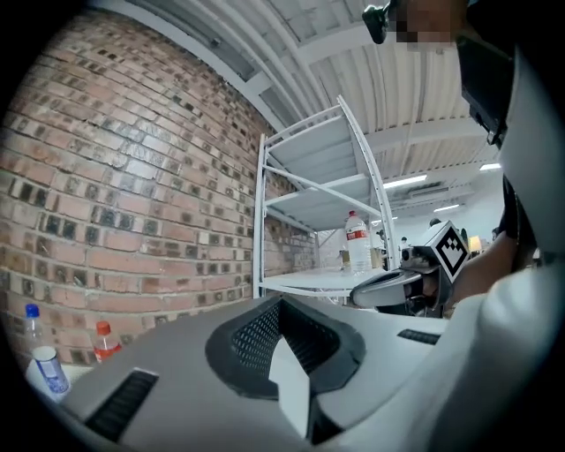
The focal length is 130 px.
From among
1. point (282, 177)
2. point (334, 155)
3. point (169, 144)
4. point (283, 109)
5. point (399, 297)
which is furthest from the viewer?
point (283, 109)

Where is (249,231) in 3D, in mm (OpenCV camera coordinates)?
(-184, 45, 717)

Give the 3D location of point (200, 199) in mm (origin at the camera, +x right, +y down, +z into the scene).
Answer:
(-345, -99, 507)

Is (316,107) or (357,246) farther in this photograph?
(316,107)

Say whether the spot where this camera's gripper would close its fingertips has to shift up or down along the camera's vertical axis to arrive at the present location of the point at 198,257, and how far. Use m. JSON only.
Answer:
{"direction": "down", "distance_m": 0.078}

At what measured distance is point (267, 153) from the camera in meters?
0.872

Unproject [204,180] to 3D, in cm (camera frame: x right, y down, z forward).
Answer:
(-34.8, -19.1, 52.9)

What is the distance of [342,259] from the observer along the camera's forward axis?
0.988 meters

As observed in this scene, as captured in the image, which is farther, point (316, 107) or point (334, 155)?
point (316, 107)

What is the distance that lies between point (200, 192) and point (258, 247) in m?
0.375

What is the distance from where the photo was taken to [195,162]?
1.628 ft

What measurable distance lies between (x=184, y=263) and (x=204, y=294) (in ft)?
0.483

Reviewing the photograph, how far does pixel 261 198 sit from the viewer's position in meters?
0.751

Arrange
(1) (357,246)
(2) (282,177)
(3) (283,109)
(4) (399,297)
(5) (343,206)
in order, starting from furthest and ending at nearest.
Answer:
(3) (283,109) > (2) (282,177) > (5) (343,206) > (1) (357,246) > (4) (399,297)

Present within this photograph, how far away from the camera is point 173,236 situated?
1.292 ft

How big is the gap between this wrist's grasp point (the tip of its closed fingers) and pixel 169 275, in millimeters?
478

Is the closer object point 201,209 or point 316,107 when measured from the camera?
point 201,209

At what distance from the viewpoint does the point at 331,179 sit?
1259 millimetres

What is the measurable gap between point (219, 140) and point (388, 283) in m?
0.865

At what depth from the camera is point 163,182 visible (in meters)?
0.380

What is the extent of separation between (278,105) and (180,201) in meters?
1.805

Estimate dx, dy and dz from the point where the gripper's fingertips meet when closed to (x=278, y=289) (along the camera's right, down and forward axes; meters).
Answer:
(-0.028, 0.233, 0.438)

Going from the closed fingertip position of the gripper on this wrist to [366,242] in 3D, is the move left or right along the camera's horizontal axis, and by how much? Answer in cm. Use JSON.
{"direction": "right", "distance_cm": 41.1}

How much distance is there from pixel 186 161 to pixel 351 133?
35.96 inches

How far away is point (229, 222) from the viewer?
2.019ft

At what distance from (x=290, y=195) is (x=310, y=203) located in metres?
0.147

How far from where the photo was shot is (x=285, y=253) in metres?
0.988
